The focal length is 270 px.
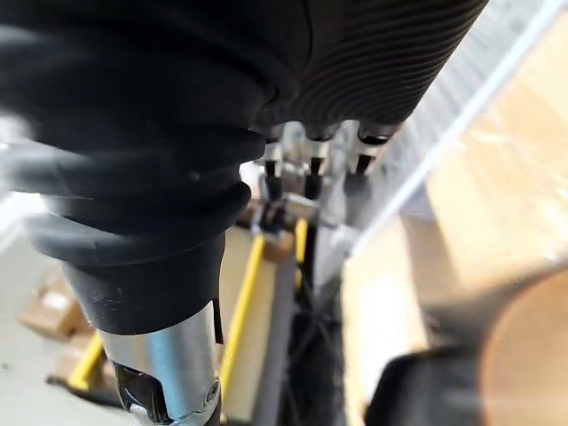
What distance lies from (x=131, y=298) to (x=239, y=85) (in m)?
0.059

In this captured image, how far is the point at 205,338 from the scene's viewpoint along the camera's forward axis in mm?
92

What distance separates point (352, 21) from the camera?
0.197ft

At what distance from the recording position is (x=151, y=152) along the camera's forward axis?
0.179ft

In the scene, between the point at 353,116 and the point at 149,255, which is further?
the point at 353,116

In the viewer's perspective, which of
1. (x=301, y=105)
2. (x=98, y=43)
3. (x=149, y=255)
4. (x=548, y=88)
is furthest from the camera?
(x=548, y=88)

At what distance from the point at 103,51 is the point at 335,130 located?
106mm

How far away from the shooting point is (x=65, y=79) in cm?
4.3

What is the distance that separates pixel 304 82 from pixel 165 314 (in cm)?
7.8

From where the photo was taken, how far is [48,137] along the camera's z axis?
5.0 cm

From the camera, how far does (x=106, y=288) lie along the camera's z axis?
0.068 metres

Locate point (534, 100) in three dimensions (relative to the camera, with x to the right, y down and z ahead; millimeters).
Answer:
(182, -86, 185)

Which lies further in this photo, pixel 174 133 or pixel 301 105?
pixel 301 105

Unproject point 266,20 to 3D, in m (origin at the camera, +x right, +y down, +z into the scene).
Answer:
(-0.002, -0.039, 0.052)

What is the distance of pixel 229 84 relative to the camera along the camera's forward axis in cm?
5.7

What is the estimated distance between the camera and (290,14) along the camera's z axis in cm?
5.4

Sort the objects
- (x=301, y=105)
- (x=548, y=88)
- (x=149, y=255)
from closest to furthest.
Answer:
(x=149, y=255) → (x=301, y=105) → (x=548, y=88)

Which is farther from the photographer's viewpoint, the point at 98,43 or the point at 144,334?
the point at 144,334

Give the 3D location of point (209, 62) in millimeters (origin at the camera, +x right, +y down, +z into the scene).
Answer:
(-13, -31, 51)

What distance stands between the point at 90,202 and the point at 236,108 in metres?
0.038

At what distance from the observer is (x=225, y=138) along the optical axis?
0.062 metres

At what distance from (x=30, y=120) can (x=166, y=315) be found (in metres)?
0.055

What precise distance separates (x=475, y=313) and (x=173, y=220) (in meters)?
0.234
